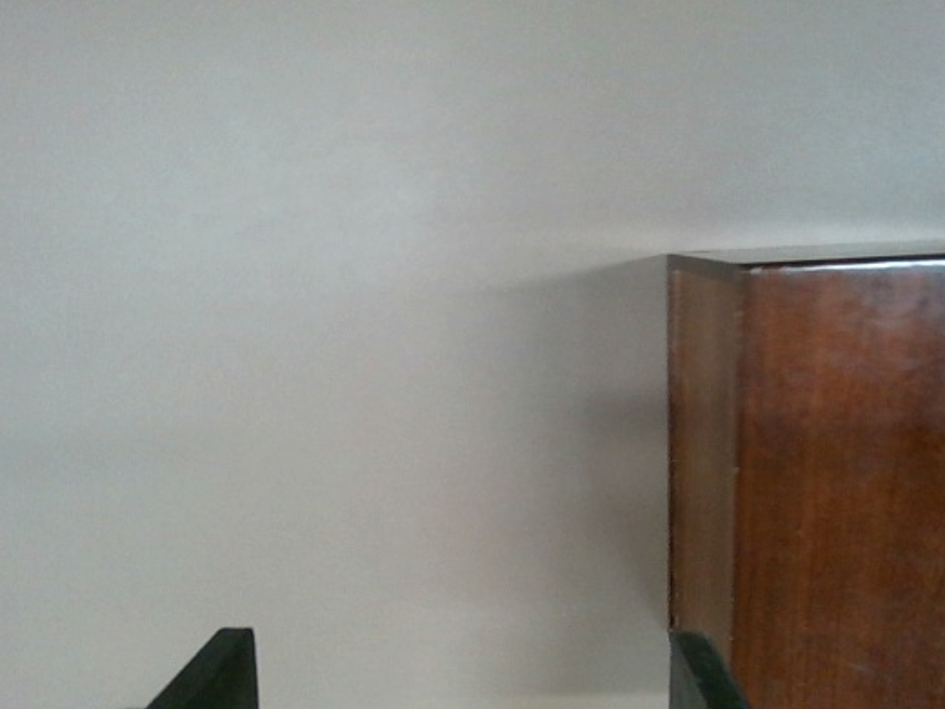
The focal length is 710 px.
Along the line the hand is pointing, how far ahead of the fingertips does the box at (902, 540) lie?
About 9.2 inches, forward only.
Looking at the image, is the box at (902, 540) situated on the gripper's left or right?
Easy: right.
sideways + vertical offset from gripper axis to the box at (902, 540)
Move 9.3 inches to the right and 1.5 inches down.
